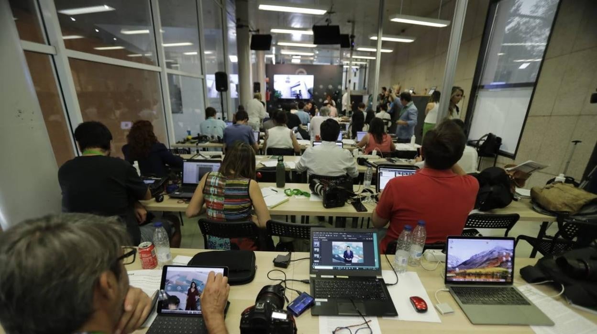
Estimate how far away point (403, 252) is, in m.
1.386
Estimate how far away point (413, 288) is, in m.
1.214
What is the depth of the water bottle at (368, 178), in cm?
286.7
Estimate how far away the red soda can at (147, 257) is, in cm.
134.0
